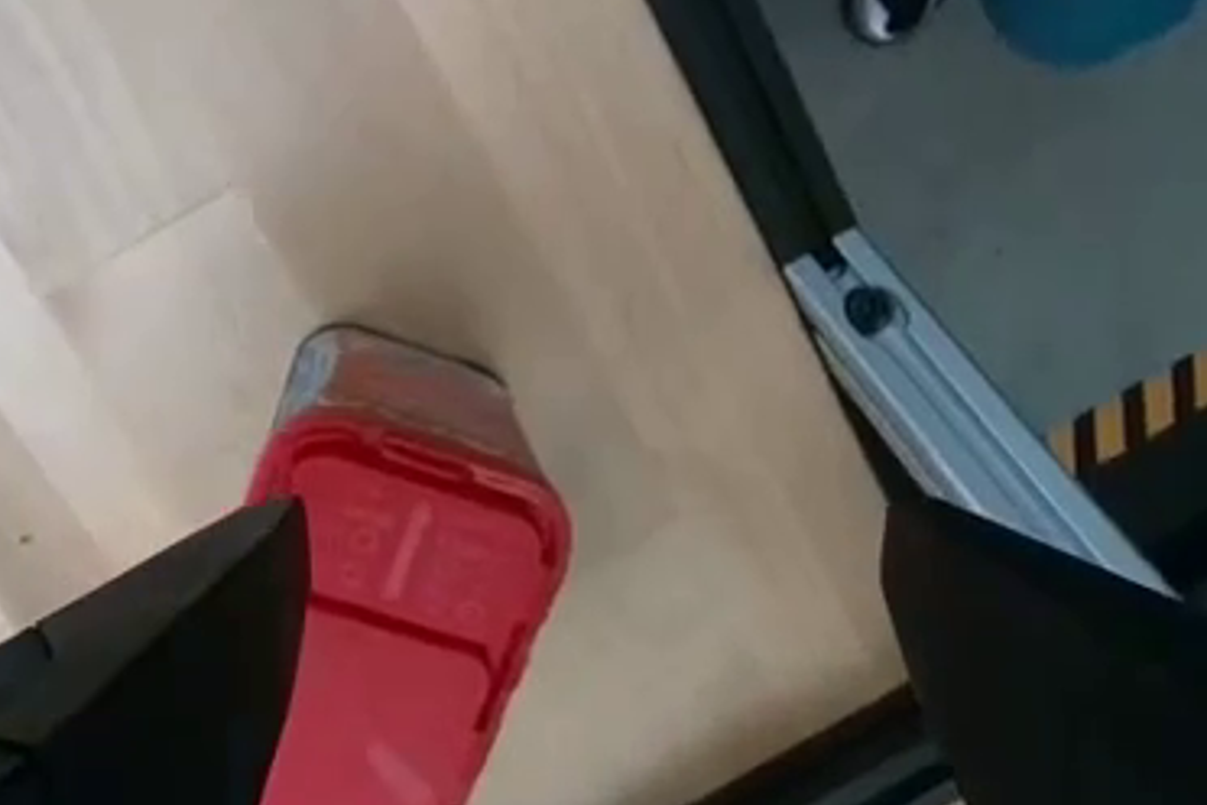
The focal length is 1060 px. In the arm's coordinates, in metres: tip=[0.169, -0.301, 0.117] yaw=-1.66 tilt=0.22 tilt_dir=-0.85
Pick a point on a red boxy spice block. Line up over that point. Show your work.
Red boxy spice block: at (397, 449)
Going straight down, the gripper lands at: (508, 433)
Gap right in the picture ≈ -0.018 m
Gap up in the picture ≈ 0.000 m
Picture right, in the arm's axes = (cos(yaw), sin(yaw)) = (cos(-1.66), sin(-1.66)) = (-0.089, -0.996)
Picture up, in the arm's axes = (-sin(yaw), cos(yaw)) = (0.996, -0.089)
Move = gap right * picture right + gap up * picture up = -0.018 * (-0.089, -0.996) + 0.000 * (0.996, -0.089) = (0.002, 0.018) m
New position = tip + move = (0.169, -0.301) + (0.002, 0.018) = (0.171, -0.283) m
Distance to move = sqrt(0.002^2 + 0.018^2) = 0.018 m
Lined up before the move (within 0.02 m)? 0.018 < 0.02, so yes
